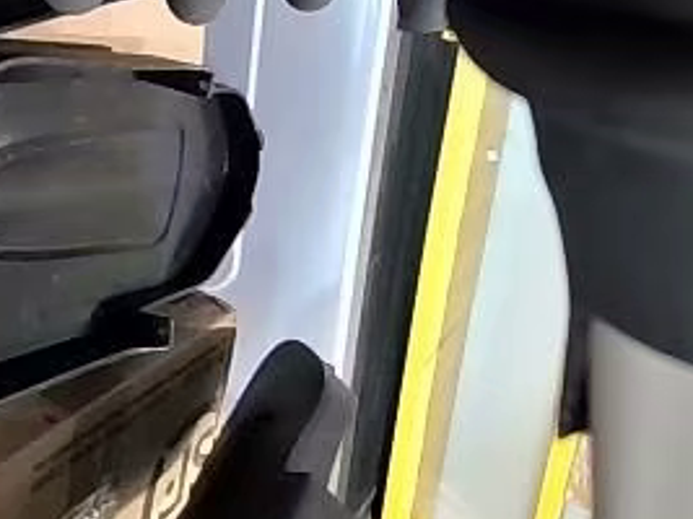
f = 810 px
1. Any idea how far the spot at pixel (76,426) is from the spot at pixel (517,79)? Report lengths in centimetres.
37.9 cm.
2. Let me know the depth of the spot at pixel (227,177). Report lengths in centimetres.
55.8 cm.
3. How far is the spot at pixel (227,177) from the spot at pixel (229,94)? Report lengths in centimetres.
6.8 cm.
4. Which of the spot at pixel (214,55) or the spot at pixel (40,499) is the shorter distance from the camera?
The spot at pixel (40,499).
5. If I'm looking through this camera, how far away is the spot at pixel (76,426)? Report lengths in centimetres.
40.0 cm.
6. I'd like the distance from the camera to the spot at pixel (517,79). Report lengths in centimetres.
6.5 cm.
